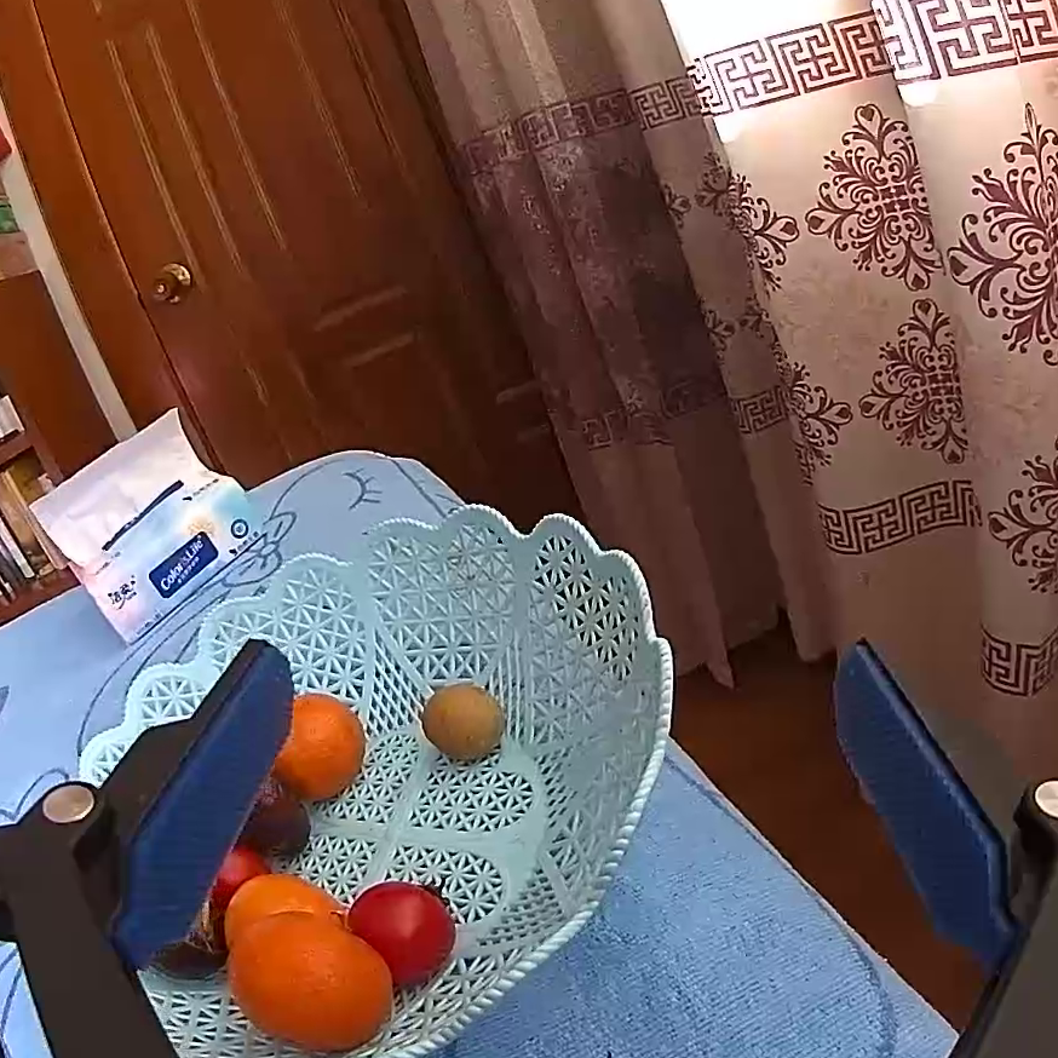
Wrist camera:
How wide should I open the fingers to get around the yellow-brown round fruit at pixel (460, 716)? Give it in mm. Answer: ~27mm.
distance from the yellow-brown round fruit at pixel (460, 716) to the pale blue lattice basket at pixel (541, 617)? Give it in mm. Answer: ~45mm.
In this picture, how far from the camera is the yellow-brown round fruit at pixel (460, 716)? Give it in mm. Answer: ~230mm.
